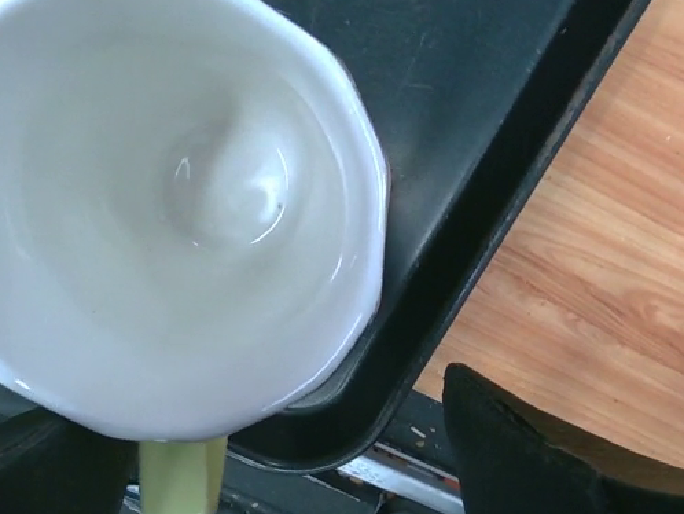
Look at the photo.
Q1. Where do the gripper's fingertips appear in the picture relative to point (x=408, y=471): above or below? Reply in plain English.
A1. In the picture, the gripper's fingertips are above point (x=408, y=471).

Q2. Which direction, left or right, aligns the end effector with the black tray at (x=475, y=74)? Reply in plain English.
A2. The black tray at (x=475, y=74) lies to the gripper's right.

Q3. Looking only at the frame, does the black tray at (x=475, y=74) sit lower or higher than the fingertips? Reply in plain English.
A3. The black tray at (x=475, y=74) is higher in the frame.

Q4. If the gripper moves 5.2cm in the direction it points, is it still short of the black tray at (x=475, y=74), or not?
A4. Yes

